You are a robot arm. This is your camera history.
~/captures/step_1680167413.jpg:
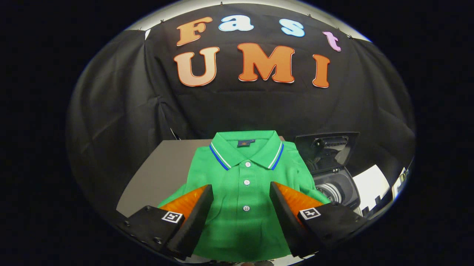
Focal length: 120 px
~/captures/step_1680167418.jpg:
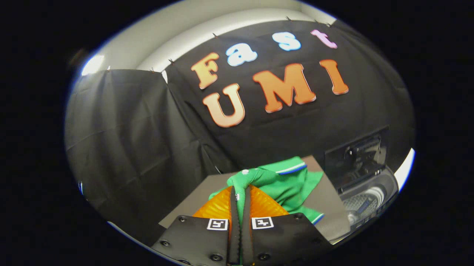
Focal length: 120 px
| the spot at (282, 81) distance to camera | 28.5in |
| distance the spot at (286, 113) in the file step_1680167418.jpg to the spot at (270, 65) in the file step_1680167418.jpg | 16.6in |
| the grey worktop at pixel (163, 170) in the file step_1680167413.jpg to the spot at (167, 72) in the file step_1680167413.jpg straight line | 32.8in |
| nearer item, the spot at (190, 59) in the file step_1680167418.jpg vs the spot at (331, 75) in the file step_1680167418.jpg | the spot at (331, 75) in the file step_1680167418.jpg |
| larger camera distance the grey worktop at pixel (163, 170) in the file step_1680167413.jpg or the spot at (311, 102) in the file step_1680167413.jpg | the spot at (311, 102) in the file step_1680167413.jpg |
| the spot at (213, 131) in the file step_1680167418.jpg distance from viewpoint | 40.8in |
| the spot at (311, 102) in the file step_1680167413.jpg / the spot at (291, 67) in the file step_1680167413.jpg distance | 13.8in |
